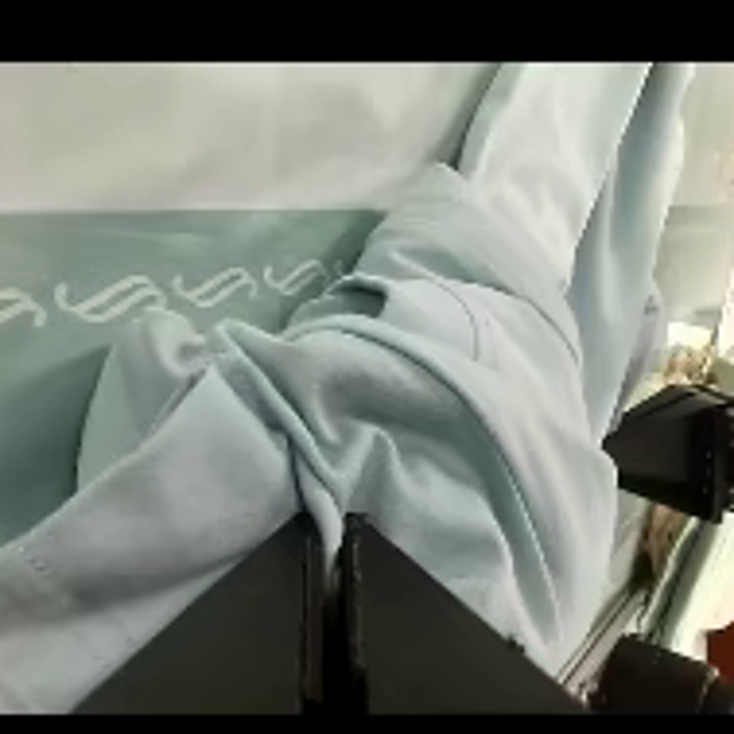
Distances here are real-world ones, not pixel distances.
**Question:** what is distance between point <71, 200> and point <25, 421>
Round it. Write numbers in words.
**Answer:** five centimetres

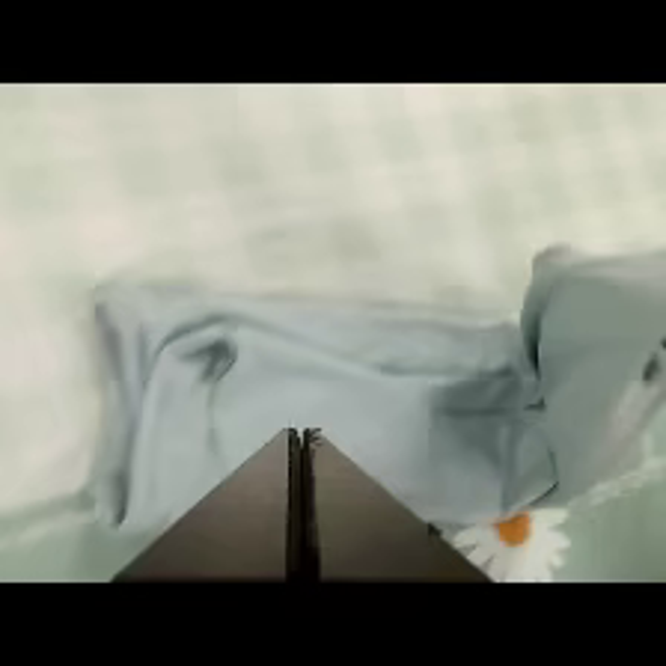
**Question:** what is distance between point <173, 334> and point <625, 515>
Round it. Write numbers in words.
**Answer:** forty-three centimetres

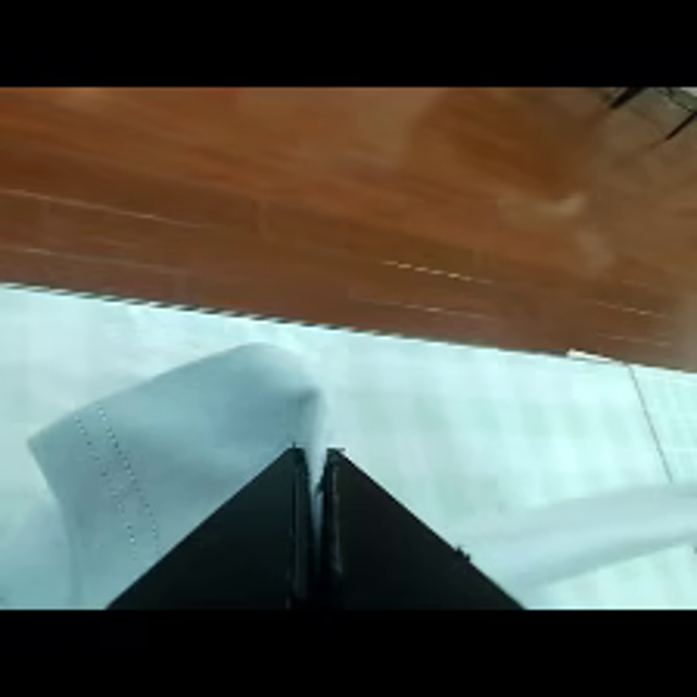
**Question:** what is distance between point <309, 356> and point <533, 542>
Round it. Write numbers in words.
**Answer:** twenty-eight centimetres

